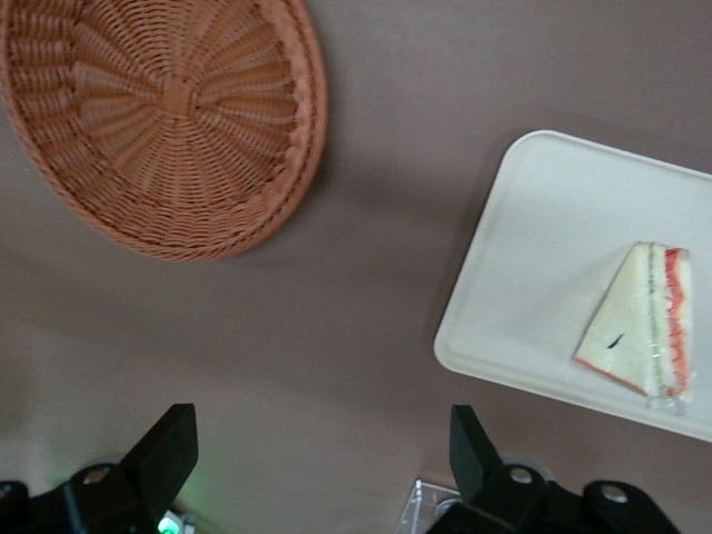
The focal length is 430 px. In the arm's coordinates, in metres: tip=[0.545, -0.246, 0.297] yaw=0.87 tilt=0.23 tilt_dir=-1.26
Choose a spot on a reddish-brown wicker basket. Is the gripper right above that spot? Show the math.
Reddish-brown wicker basket: pixel (169, 116)
Where the gripper would land: (381, 221)
Gap right in the image ~ -0.203 m
Gap up in the image ~ 0.103 m
Image right, in the arm's axes = (cos(yaw), sin(yaw)) = (cos(0.87), sin(0.87)) = (0.645, 0.764)
Image up, in the arm's axes = (-sin(yaw), cos(yaw)) = (-0.764, 0.645)
Move = gap right * image right + gap up * image up = -0.203 * (0.645, 0.764) + 0.103 * (-0.764, 0.645) = (-0.210, -0.089) m
New position = tip + move = (0.545, -0.246) + (-0.210, -0.089) = (0.335, -0.335) m
Distance to move = sqrt((-0.210)**2 + (-0.089)**2) = 0.228 m
Lined up (within 0.02 m)? 0.228 >= 0.02, so no
